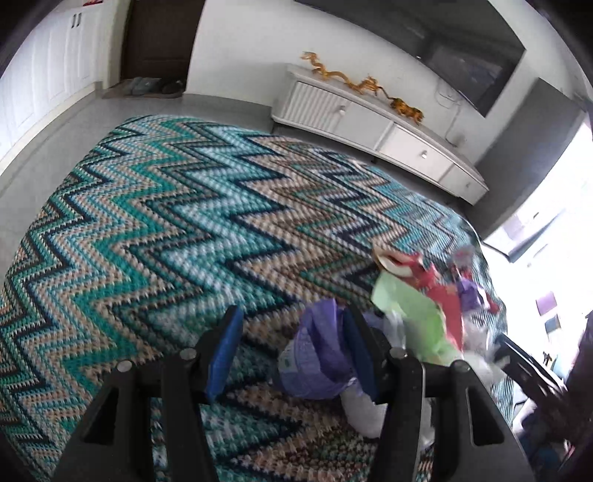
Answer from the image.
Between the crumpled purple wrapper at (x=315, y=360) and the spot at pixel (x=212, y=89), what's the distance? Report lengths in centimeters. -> around 154.9 cm
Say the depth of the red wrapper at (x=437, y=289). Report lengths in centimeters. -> around 16.6 cm
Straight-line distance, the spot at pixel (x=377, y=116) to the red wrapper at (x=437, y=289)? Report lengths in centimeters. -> around 120.6 cm
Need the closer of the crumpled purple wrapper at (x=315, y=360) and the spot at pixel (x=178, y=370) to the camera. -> the spot at pixel (x=178, y=370)
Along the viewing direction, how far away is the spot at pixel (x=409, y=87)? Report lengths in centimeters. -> around 107.8 cm
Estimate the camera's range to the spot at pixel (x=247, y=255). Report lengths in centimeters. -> around 15.6 cm
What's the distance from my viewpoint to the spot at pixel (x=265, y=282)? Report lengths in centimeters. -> around 15.0 cm
